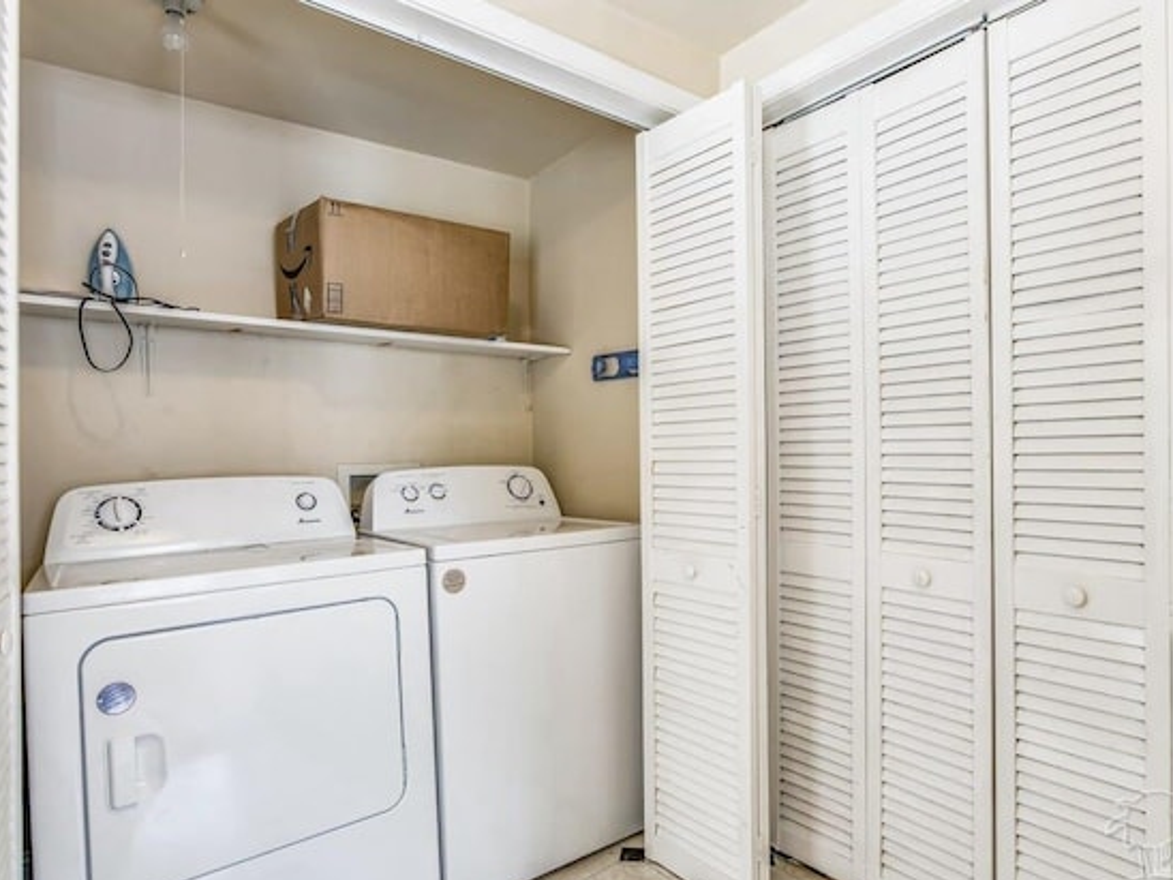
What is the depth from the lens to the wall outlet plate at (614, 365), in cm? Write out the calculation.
Edge pixels: (590, 368), (638, 363)
Real size across the view ≈ 17.4 cm
Apparent size = √((638 - 590)² + (368 - 363)²) = 48 px
Focal length ≈ 710 px
Distance = focal length × real size / apparent size = 710 × 17.4 / 48 = 257.4 cm
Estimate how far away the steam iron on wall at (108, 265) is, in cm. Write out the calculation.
Edge pixels: (111, 228), (111, 298)
Real size across the view ≈ 19.8 cm
Apparent size = 298 - 228 = 70 px
Distance = focal length × real size / apparent size = 710 × 19.8 / 70 = 200.8 cm
